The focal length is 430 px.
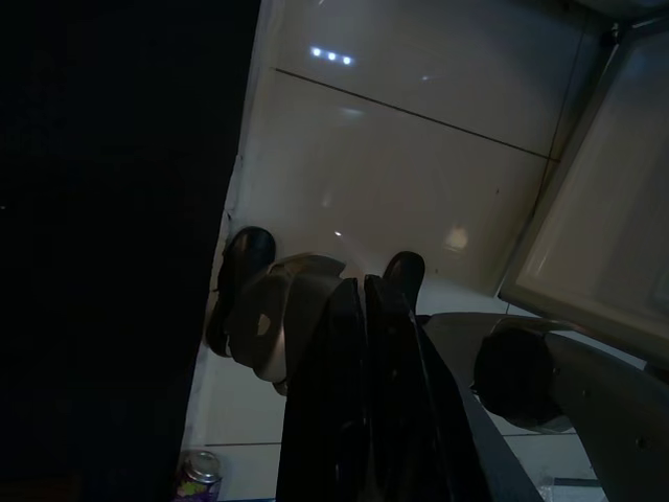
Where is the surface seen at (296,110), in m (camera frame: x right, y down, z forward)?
(-0.060, -0.188, 0.583)

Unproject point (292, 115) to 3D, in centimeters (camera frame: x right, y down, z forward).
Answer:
(-6.6, -18.1, 58.3)

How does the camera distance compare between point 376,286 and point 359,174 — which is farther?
point 359,174

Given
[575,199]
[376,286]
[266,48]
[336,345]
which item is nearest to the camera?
[336,345]

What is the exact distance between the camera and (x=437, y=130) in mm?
653

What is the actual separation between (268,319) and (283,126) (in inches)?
14.79

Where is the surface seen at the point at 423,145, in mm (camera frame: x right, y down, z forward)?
(128, -156, 652)

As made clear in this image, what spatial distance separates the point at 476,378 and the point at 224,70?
0.463 meters

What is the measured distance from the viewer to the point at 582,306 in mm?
633

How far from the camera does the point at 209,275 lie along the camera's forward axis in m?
0.582

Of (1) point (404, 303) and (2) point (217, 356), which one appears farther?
(2) point (217, 356)

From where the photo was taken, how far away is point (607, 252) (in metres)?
0.625

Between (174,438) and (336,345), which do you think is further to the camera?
(174,438)

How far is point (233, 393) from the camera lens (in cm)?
62.0

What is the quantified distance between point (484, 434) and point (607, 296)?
0.652 m

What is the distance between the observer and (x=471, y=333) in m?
0.407

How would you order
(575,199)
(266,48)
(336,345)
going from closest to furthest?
(336,345), (266,48), (575,199)

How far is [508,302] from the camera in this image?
2.533ft

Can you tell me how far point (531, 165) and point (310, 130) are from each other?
381 mm

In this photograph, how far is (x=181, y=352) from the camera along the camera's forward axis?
586 mm

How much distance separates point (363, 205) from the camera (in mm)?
642

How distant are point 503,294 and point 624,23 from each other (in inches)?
18.47

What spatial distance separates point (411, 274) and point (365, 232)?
0.101 m
